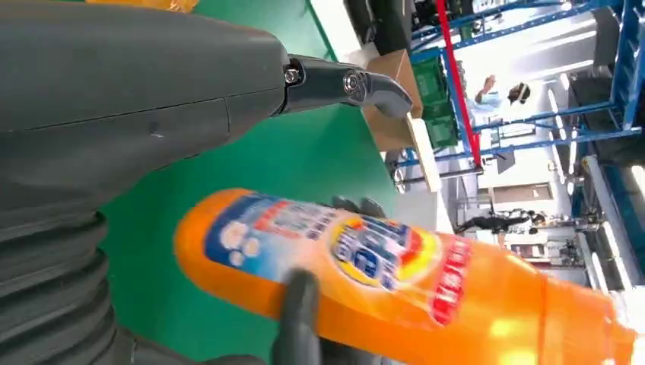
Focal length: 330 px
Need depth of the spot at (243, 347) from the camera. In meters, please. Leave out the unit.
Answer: 0.418
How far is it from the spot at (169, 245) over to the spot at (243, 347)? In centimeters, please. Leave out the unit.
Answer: 17.2
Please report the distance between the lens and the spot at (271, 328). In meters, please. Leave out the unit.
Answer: 0.466
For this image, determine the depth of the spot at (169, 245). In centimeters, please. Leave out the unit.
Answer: 34.9
